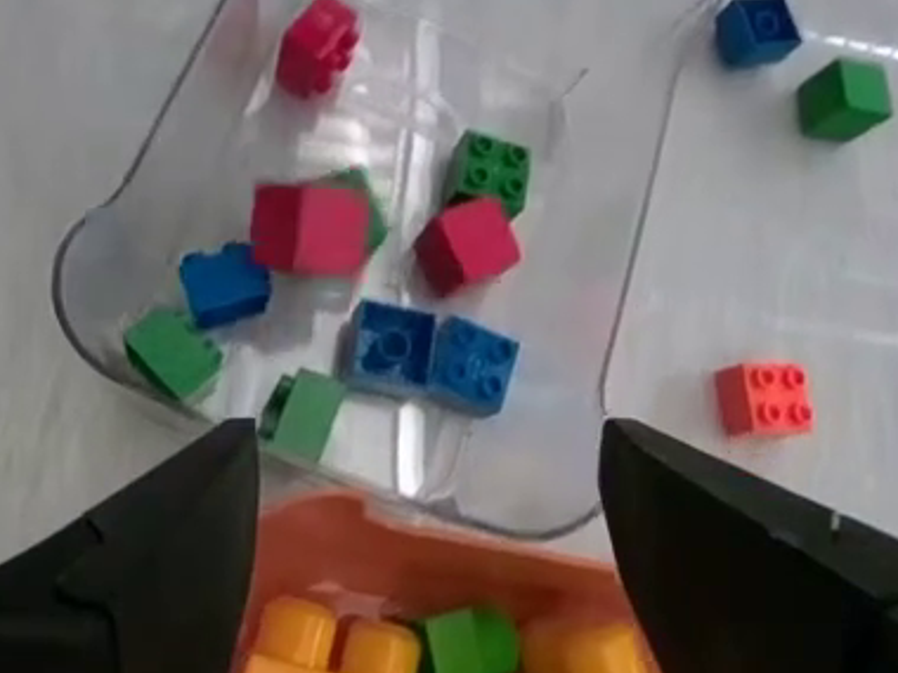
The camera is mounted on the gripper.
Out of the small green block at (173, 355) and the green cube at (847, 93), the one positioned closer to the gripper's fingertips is the small green block.
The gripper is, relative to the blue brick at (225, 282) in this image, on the right.
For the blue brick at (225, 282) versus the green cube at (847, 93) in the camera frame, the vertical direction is down.
